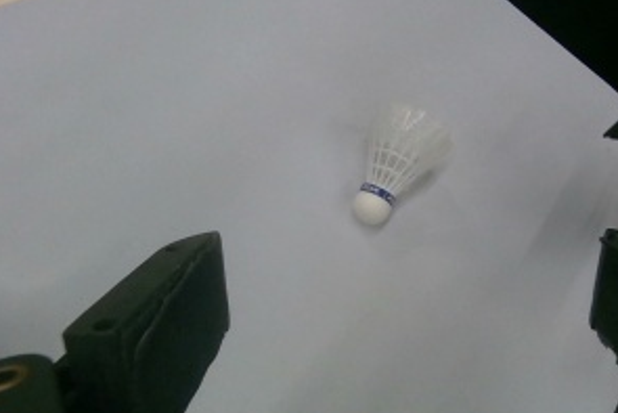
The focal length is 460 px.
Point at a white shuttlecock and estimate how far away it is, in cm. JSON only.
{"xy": [409, 143], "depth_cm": 30.5}
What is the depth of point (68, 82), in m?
0.297
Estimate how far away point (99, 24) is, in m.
0.322
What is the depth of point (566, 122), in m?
0.430
